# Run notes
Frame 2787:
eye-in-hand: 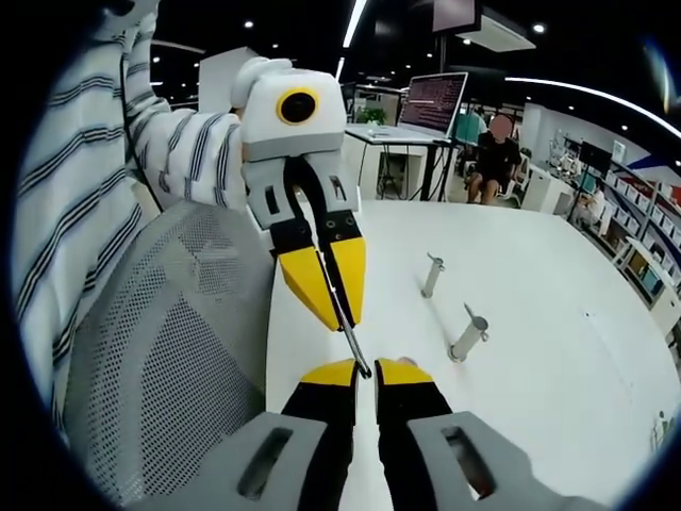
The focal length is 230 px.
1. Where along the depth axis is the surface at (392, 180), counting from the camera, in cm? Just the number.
253.0
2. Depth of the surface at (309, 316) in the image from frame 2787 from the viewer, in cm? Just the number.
27.8
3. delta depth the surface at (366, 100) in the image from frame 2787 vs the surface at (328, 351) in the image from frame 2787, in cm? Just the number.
415.9
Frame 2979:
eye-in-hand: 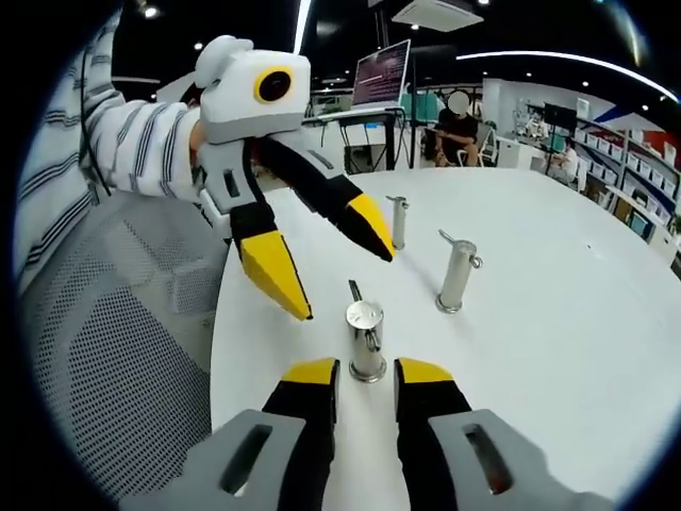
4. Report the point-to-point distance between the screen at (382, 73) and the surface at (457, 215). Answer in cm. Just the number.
58.0
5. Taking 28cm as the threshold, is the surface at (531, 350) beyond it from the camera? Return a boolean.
False
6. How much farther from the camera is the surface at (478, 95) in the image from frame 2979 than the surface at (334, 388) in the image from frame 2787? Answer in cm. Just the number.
383.7
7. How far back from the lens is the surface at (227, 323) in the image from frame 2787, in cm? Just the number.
24.3
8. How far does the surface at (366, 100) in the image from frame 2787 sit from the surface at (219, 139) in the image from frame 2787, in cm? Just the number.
562.4
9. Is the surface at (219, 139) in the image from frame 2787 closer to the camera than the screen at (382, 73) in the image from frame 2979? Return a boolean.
True
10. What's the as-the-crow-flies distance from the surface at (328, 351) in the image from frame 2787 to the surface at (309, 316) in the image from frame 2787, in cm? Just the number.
5.8
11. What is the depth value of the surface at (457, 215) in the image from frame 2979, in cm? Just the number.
34.4
